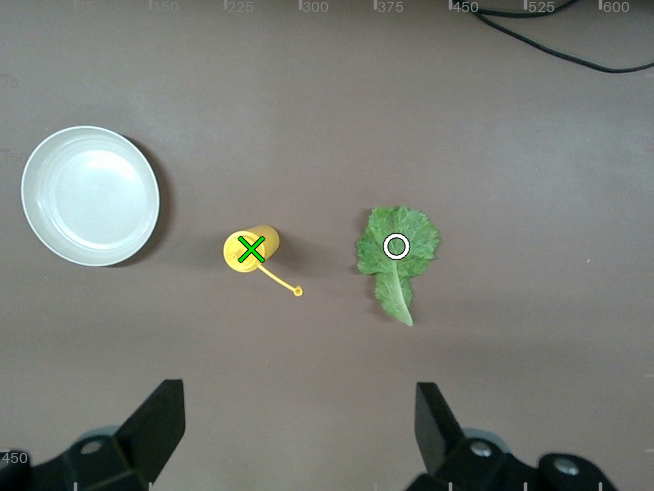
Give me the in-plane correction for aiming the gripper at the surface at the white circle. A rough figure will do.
The planar move that aligns the end effector with the surface at the white circle is 11 centimetres right and 1 centimetre up.
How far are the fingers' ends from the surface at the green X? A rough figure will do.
Measured from the fingertips, the surface at the green X is 29 centimetres away.
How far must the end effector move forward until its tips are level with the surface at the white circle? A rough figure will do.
Moving straight along its axis, the tool tip reaches the level of the surface at the white circle after 41 centimetres.
